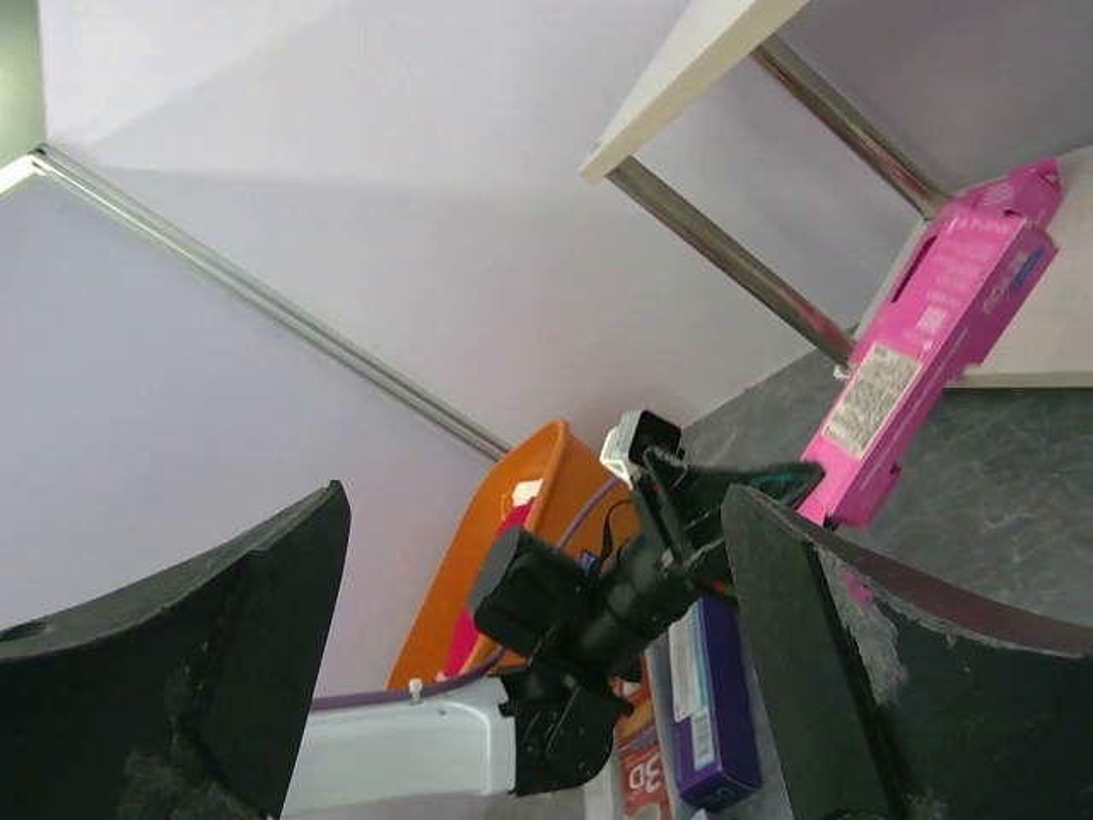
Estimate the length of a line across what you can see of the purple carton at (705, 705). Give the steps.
Physical size ≈ 6.0 cm
Edges: (674, 710), (748, 699)
Size in the image = sqrt((748 - 674)^2 + (710 - 699)^2) = 75 px
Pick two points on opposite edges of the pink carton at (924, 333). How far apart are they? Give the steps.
Physical size ≈ 5.1 cm
Edges: (882, 305), (968, 364)
Size in the image = sqrt((968 - 882)^2 + (364 - 305)^2) = 104 px
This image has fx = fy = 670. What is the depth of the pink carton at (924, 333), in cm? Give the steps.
Distance = focal length * physical size / size in the image = 670 * 5.1 / 104 = 32.9 cm
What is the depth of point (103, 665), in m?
0.07
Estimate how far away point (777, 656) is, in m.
0.12
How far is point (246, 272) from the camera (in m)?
0.98
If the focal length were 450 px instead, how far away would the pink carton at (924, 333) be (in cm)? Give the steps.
Distance = focal length * physical size / size in the image = 450 * 5.1 / 104 = 22.1 cm
